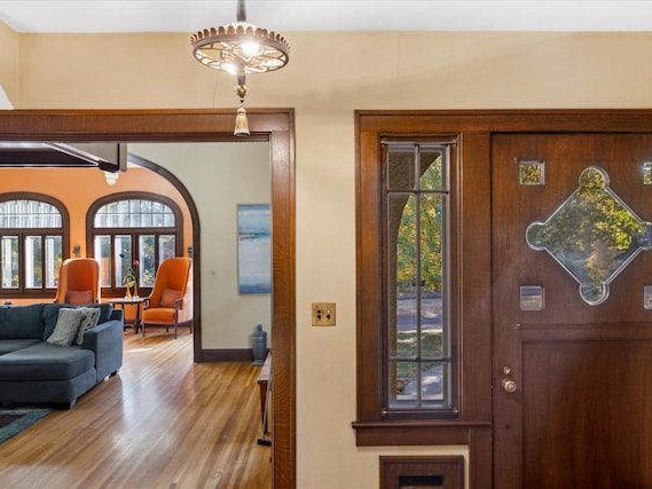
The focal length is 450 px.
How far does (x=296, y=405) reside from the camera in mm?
2132

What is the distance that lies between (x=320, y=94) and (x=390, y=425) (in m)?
1.60

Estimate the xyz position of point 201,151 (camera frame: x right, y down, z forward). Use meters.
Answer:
(-1.66, -1.23, 5.92)

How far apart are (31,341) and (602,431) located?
5.32m

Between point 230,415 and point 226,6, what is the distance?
338 centimetres

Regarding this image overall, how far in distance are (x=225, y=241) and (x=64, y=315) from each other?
204 centimetres

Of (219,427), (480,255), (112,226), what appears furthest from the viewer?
(112,226)

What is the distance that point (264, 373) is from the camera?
353cm

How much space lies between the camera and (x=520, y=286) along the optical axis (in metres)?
2.14

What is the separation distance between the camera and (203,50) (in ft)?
4.86

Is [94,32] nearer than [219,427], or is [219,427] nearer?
[94,32]

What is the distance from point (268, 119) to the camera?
214 centimetres

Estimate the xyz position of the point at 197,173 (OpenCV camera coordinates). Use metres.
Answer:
(-1.71, -0.94, 5.93)

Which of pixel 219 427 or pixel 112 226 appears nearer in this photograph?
pixel 219 427

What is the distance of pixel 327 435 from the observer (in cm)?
213

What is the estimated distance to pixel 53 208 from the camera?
8285 mm

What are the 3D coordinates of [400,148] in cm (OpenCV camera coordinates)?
(36, -47, 217)

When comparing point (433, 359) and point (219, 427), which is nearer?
point (433, 359)

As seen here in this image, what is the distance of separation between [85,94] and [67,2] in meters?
0.40

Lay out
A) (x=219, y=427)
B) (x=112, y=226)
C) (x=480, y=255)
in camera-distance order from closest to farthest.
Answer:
(x=480, y=255)
(x=219, y=427)
(x=112, y=226)

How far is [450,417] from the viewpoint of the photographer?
7.02 ft

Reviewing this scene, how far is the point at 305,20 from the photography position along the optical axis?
2.03 m

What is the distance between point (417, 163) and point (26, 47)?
1.95m
